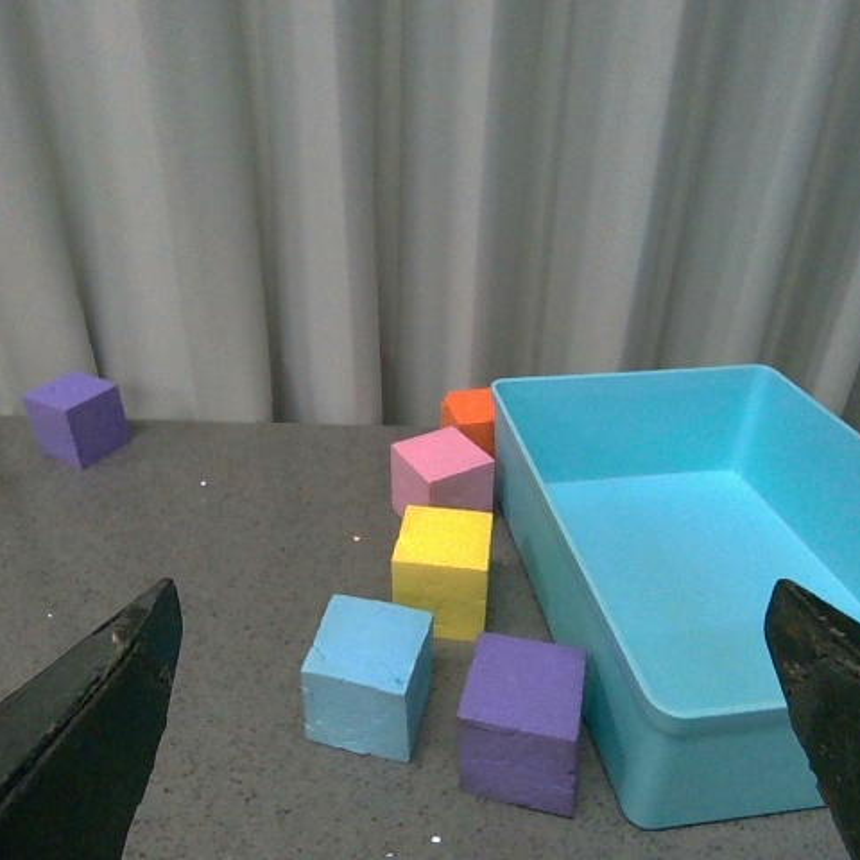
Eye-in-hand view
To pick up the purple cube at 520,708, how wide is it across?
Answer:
about 0.059 metres
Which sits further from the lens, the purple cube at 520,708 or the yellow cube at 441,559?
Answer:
the yellow cube
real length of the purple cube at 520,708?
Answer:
about 0.082 metres
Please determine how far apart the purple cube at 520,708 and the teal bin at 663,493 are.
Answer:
about 0.322 metres
